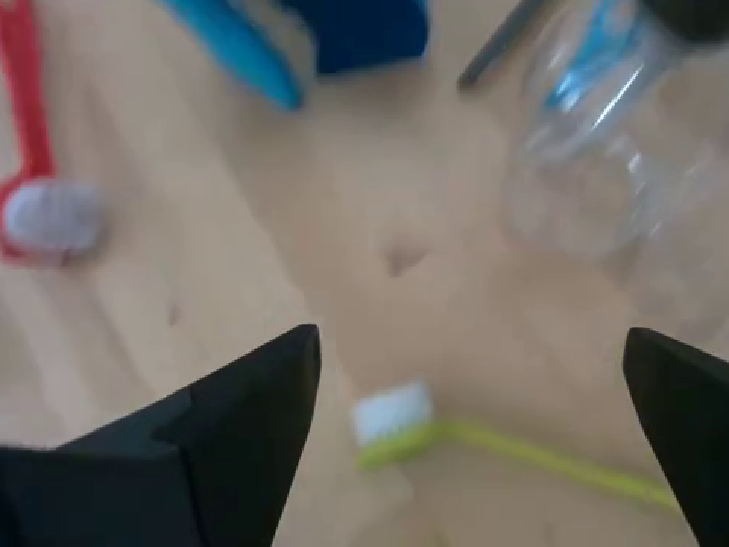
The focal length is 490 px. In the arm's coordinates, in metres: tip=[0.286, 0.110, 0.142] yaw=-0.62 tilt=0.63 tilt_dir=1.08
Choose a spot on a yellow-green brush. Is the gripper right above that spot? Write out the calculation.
Yellow-green brush: at (479, 435)
Where the gripper would land: (481, 382)
Gap right in the picture ≈ -0.001 m
Gap up in the picture ≈ -0.026 m
Picture right, in the arm's axes = (cos(yaw), sin(yaw)) = (cos(-0.62), sin(-0.62)) = (0.814, -0.581)
Picture up, in the arm's axes = (-sin(yaw), cos(yaw)) = (0.581, 0.814)
Move = gap right × picture right + gap up × picture up = -0.001 × (0.814, -0.581) + (-0.026) × (0.581, 0.814) = (-0.016, -0.021) m
New position = tip + move = (0.286, 0.110) + (-0.016, -0.021) = (0.270, 0.089) m
Distance to move = √((-0.016)² + (-0.021)²) = 0.026 m
Lined up (within 0.02 m)? 0.026 ≥ 0.02, so no
